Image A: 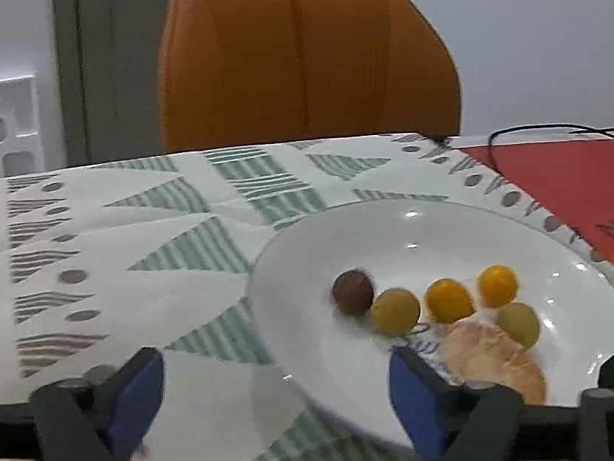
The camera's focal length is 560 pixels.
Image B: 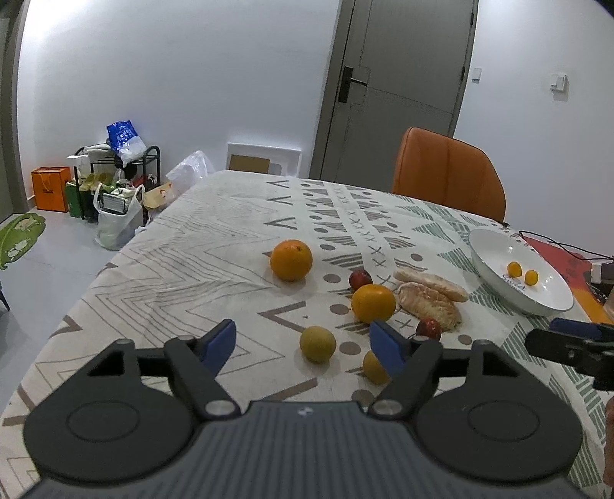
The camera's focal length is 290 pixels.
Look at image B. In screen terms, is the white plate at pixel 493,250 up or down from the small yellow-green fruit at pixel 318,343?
Up
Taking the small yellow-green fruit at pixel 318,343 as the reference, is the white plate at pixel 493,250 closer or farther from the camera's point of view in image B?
Farther
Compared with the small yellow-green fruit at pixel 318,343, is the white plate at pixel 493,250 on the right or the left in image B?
Right
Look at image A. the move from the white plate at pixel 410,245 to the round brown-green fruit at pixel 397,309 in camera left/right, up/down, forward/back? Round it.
1 inch left, 1 inch down, 2 inches back
